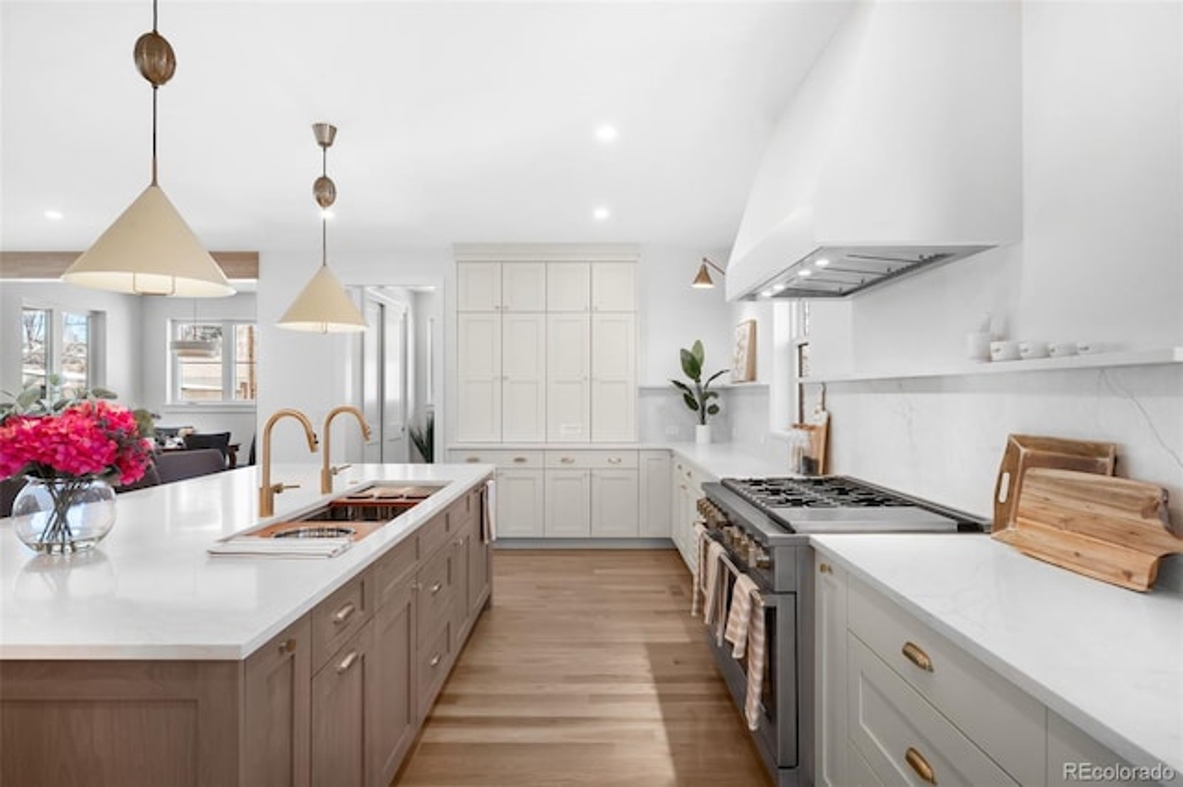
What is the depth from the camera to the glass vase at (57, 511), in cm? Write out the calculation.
Edges: (10, 516), (116, 516)
Real size across the view ≈ 26.5 cm
Size in pixels = 116 − 10 = 106 px
Focal length ≈ 620 px
Distance from the camera = focal length × real size ÷ size in pixels = 620 × 26.5 ÷ 106 = 155.0 cm
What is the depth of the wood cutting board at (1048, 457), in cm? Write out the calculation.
Edges: (997, 474), (1116, 474)
Real size across the view ≈ 33.2 cm
Size in pixels = 1116 − 997 = 119 px
Distance from the camera = focal length × real size ÷ size in pixels = 620 × 33.2 ÷ 119 = 173.0 cm
